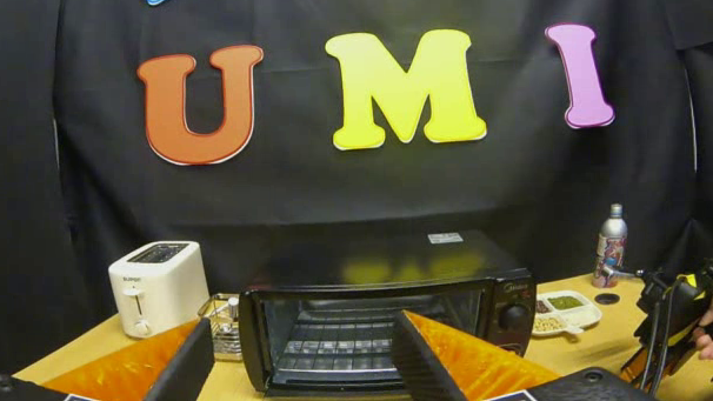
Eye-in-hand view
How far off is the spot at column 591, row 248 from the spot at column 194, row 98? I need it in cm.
98 cm
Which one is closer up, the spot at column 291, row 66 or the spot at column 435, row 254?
Pretty sure it's the spot at column 435, row 254.
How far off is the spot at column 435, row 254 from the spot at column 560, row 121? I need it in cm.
Roughly 53 cm in a straight line.
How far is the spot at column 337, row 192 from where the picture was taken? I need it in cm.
Its depth is about 77 cm.
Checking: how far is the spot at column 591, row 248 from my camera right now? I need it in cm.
Close to 76 cm.
